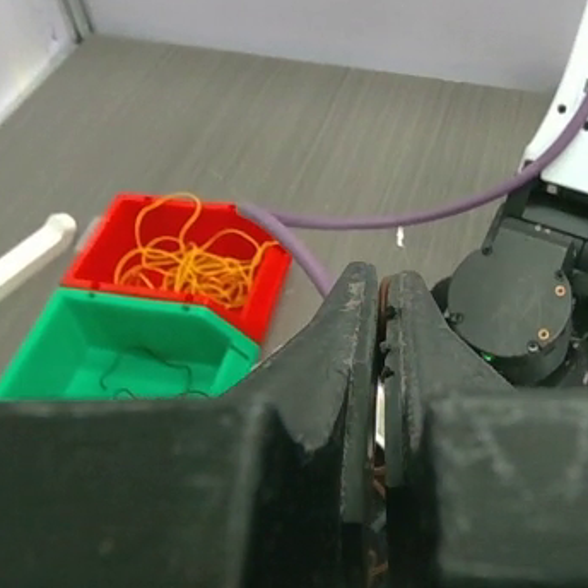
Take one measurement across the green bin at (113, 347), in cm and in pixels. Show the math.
True size ≈ 18.8 cm
Edges: (23, 344), (253, 344)
Size in pixels = 253 − 23 = 230 px
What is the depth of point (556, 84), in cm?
97.2
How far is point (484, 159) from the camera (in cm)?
86.0
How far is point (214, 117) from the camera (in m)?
0.938
